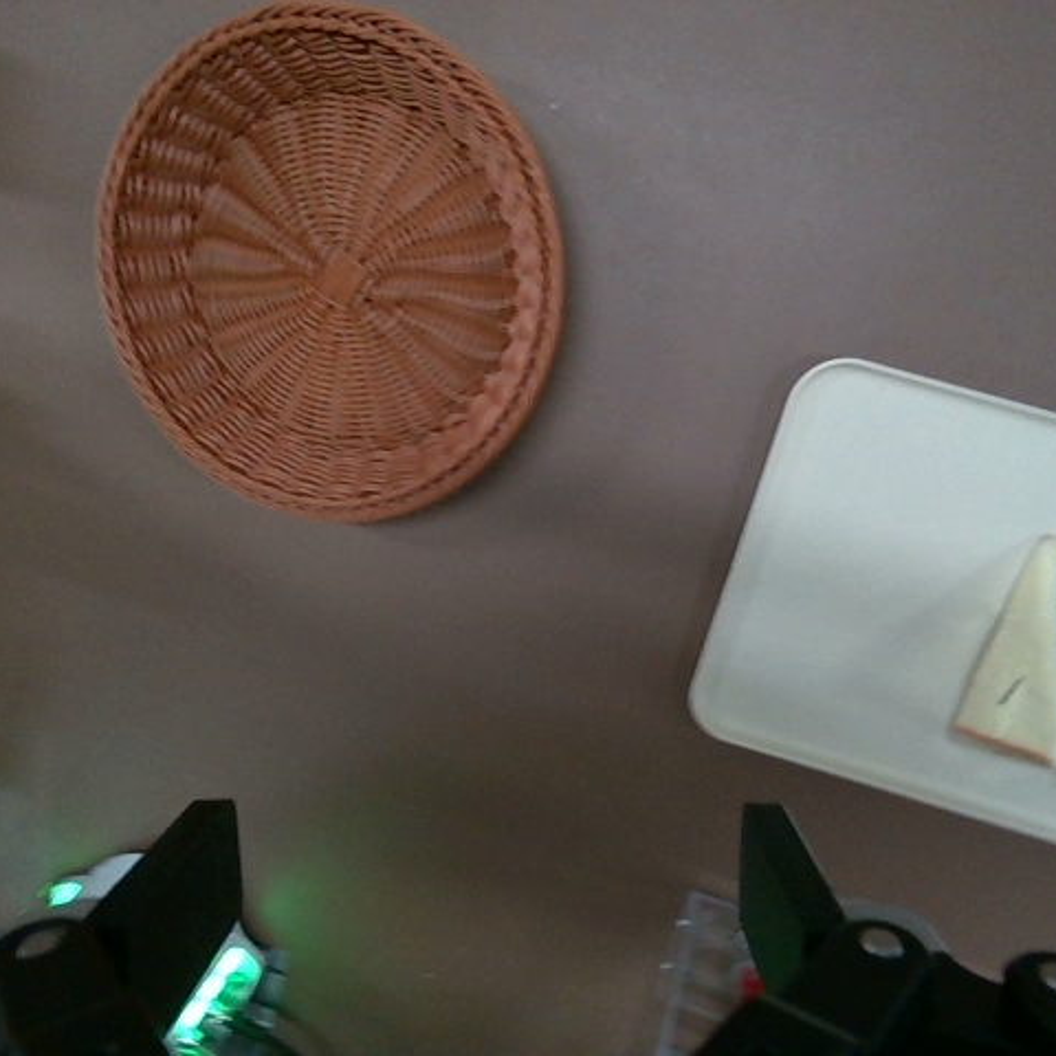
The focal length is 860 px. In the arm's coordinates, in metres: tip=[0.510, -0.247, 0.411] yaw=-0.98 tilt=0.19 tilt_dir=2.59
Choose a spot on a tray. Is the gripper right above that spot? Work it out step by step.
Tray: at (909, 493)
Spot straight below the gripper: (644, 470)
Error right in the image ~ 0.163 m
Error up in the image ~ -0.012 m
Image right, in the arm's axes = (cos(yaw), sin(yaw)) = (cos(-0.98), sin(-0.98)) = (0.557, -0.830)
Image up, in the arm's axes = (-sin(yaw), cos(yaw)) = (0.830, 0.557)
Move = error right * image right + error up * image up = 0.163 * (0.557, -0.830) + (-0.012) * (0.830, 0.557) = (0.081, -0.142) m
Goal = tip + move = (0.510, -0.247) + (0.081, -0.142) = (0.591, -0.389) m
Length of the move = sqrt(0.081**2 + (-0.142)**2) = 0.163 m
Lined up (within 0.02 m)? 0.163 >= 0.02, so no
